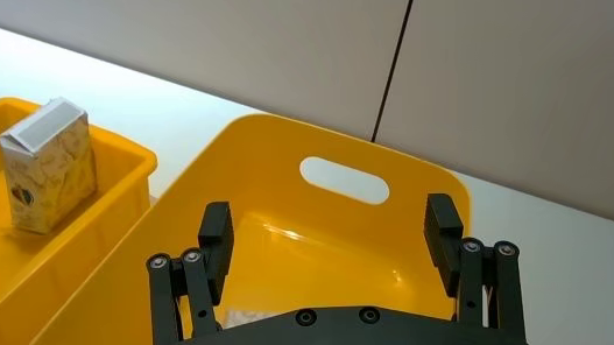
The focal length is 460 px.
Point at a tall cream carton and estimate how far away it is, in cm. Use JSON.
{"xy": [48, 166], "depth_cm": 35.5}
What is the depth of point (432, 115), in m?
0.539
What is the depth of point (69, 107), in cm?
37.3
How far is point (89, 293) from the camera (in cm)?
24.9
